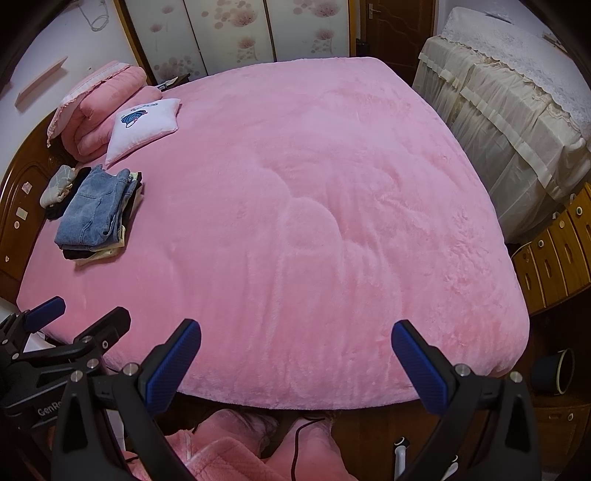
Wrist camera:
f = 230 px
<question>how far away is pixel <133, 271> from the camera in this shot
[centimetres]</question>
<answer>46.8</answer>
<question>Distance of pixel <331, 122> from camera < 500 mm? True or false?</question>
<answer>False.</answer>
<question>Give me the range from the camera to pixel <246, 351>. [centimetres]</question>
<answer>37.2</answer>
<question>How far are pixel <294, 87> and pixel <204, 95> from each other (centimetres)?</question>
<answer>51.9</answer>
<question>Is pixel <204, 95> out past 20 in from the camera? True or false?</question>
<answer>True.</answer>
